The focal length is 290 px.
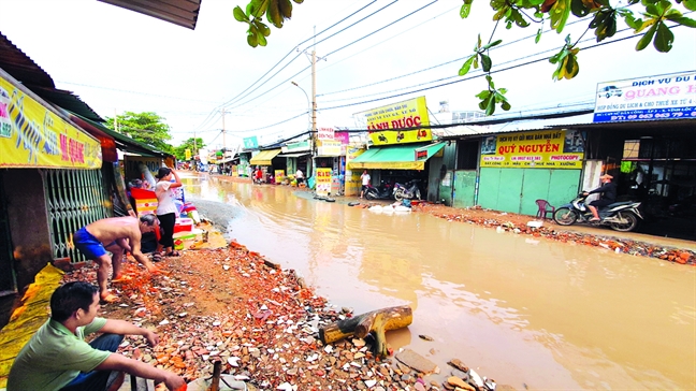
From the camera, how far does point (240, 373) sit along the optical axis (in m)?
2.54

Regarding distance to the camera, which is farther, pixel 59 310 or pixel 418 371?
pixel 418 371

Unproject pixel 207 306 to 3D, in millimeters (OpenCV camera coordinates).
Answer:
(-1755, 1392, 3629)

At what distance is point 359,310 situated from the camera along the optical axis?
13.6 ft

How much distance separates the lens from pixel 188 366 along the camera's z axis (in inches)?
100

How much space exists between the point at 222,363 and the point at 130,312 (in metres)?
1.60

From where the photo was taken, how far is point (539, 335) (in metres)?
3.65

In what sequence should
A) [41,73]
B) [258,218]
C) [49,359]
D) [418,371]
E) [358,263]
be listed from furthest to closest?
[258,218], [358,263], [41,73], [418,371], [49,359]

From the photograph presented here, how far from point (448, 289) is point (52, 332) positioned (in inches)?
191

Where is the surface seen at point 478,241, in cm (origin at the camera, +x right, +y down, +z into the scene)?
(372, 130, 825)

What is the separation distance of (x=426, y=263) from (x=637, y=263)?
15.3ft

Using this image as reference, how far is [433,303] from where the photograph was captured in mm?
4461

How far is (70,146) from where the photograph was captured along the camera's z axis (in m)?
3.06

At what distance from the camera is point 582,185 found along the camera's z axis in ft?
32.0

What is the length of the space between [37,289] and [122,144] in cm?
385

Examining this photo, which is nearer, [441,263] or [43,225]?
[43,225]

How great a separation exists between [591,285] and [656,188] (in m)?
11.4

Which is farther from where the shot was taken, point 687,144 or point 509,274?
point 687,144

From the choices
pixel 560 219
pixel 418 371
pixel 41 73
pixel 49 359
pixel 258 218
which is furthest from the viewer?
pixel 258 218

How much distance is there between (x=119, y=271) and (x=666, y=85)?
1265 centimetres

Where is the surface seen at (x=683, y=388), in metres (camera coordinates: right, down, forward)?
(3.21, 1.84, 2.77)

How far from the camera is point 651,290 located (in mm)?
5000

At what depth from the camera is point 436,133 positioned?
15.2 metres
